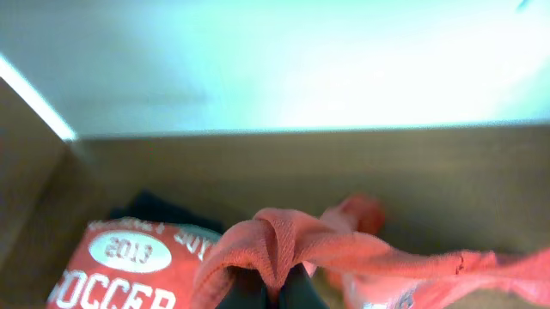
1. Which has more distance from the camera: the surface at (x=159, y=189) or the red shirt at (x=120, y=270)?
The surface at (x=159, y=189)
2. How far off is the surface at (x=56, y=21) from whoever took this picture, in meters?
0.532 m
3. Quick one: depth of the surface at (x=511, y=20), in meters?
0.542 m
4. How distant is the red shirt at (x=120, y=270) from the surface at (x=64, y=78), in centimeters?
47.0 cm
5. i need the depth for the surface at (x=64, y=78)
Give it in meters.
0.632 m
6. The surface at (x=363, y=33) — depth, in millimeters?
559 mm
